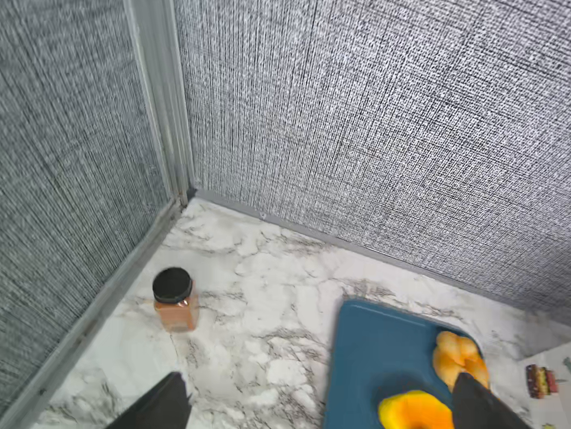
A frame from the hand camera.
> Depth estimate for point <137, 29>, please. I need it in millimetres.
420
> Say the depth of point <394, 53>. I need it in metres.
0.359
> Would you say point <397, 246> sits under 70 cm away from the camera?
yes
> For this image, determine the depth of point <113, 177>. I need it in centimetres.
44.7
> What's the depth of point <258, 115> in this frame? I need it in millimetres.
476
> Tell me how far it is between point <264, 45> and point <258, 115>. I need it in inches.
4.0
